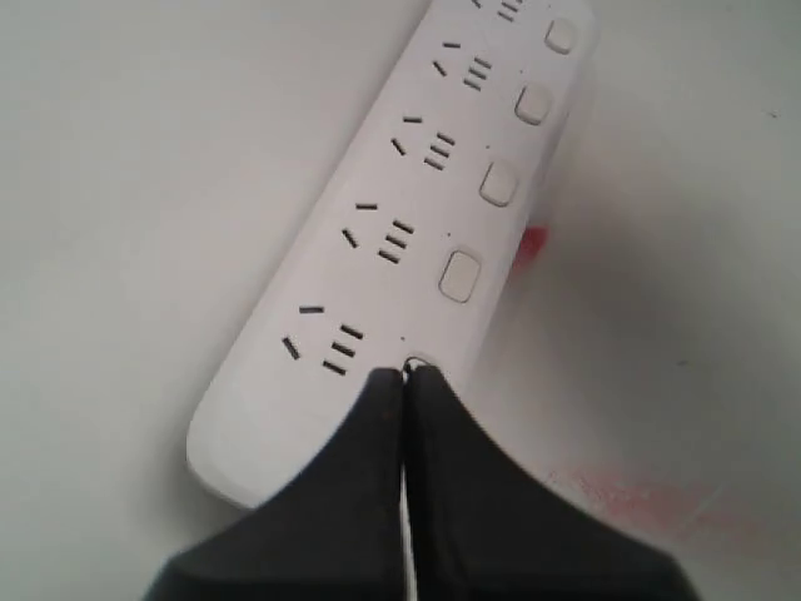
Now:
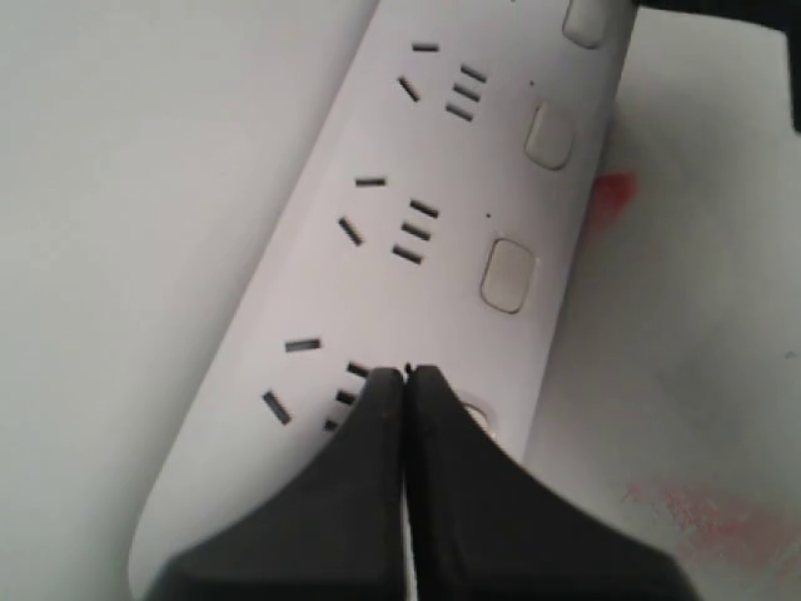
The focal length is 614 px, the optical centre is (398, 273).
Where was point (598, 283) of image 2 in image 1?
[521, 314]
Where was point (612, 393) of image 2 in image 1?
[534, 399]
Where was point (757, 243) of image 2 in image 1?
[653, 275]
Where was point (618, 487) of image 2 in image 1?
[540, 472]
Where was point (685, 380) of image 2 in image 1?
[593, 386]
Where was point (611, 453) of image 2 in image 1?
[534, 446]
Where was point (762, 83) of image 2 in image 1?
[657, 145]
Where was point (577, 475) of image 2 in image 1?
hidden
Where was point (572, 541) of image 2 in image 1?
on the gripper
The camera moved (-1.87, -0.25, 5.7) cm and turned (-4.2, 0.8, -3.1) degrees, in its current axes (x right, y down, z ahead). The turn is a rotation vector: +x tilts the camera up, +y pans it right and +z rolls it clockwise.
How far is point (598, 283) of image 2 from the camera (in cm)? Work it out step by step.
In image 1: (521, 314)
Lens distortion: small
With the camera's turn undone = (521, 314) rotated by (4.2, -0.8, 3.1) degrees = (511, 275)
Shift in x = 511 - 598 = -87 px
Pixels from centre = 511 - 398 = 113 px
Depth = (focal length * move right - pixels from centre * move ahead) / shift = (614 * (-1.87) - 113 * 5.7) / (-87) = (-1148.18 - 644.1) / (-87) = -1792.28 / (-87) = 20.6 cm
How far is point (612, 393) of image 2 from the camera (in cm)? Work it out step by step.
In image 1: (534, 399)
Lens distortion: small
With the camera's turn undone = (534, 399) rotated by (4.2, -0.8, 3.1) degrees = (518, 359)
Shift in x = 518 - 612 = -94 px
Pixels from centre = 518 - 398 = 120 px
Depth = (focal length * move right - pixels from centre * move ahead) / shift = (614 * (-1.87) - 120 * 5.7) / (-94) = (-1148.18 - 684) / (-94) = -1832.18 / (-94) = 19.5 cm
